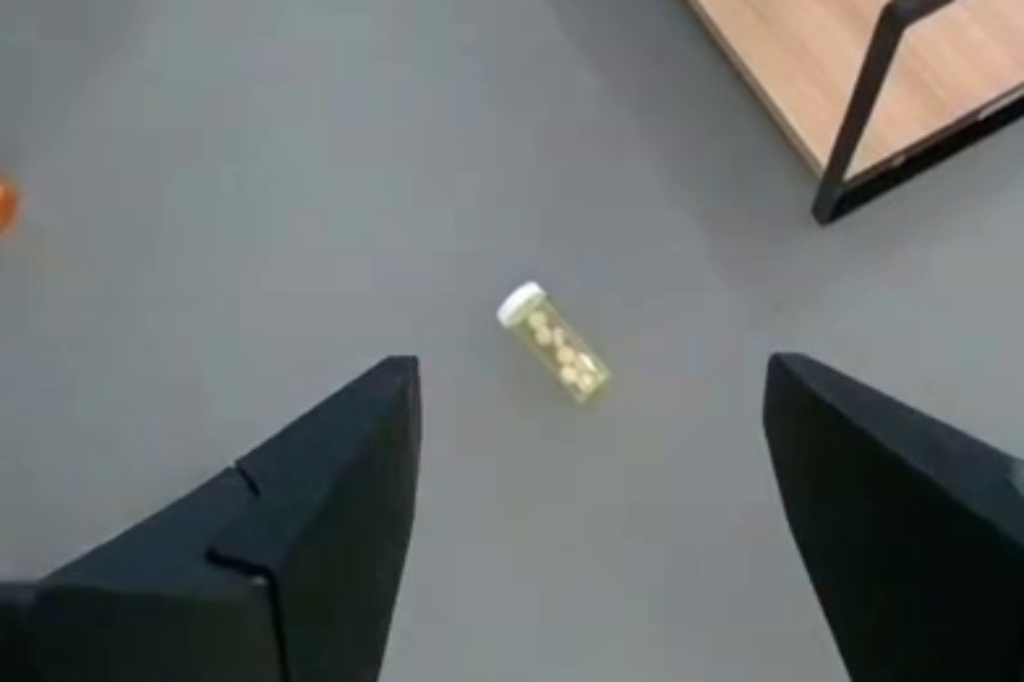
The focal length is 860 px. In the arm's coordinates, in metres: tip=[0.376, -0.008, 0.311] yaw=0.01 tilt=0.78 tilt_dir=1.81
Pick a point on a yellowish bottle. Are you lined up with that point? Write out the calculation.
Yellowish bottle: pixel (528, 314)
Where the gripper would land if lowered straight down: (703, 551)
Offset right in the image ≈ -0.078 m
Offset up in the image ≈ 0.113 m
Image right, in the arm's axes = (cos(yaw), sin(yaw)) = (cos(0.01), sin(0.01)) = (1.000, 0.010)
Image up, in the arm's axes = (-sin(yaw), cos(yaw)) = (-0.010, 1.000)
Move = offset right × image right + offset up × image up = -0.078 × (1.000, 0.010) + 0.113 × (-0.010, 1.000) = (-0.079, 0.112) m
New position = tip + move = (0.376, -0.008) + (-0.079, 0.112) = (0.297, 0.104) m
Distance to move = √((-0.079)² + 0.112²) = 0.137 m
Lined up (within 0.02 m)? 0.137 ≥ 0.02, so no
